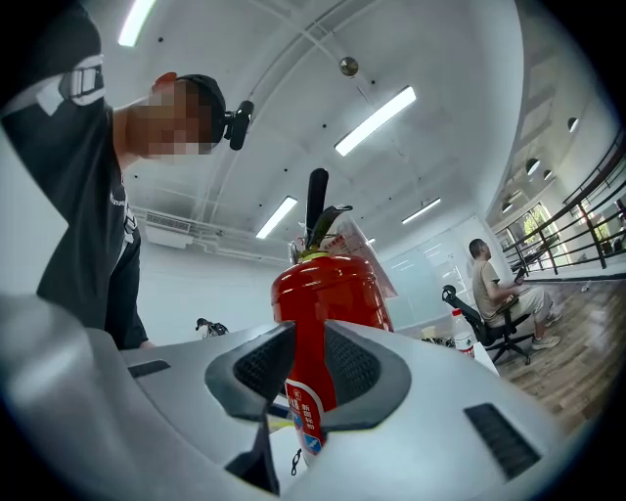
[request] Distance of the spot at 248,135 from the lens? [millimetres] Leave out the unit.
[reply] 1901
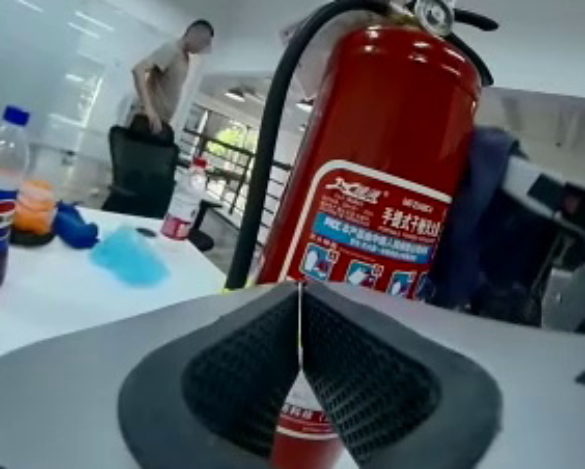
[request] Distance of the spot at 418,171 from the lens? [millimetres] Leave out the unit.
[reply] 187
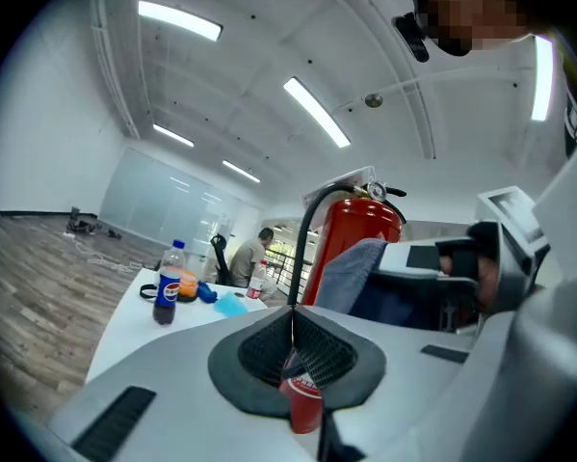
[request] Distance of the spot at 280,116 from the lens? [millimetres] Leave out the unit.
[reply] 2761
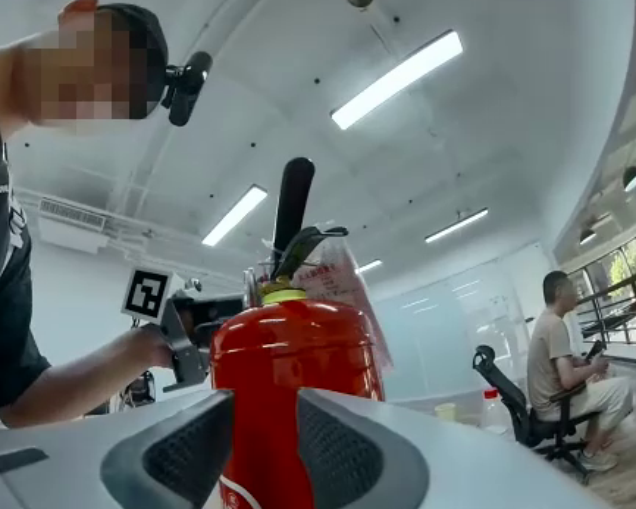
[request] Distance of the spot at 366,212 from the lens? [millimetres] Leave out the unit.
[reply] 4554
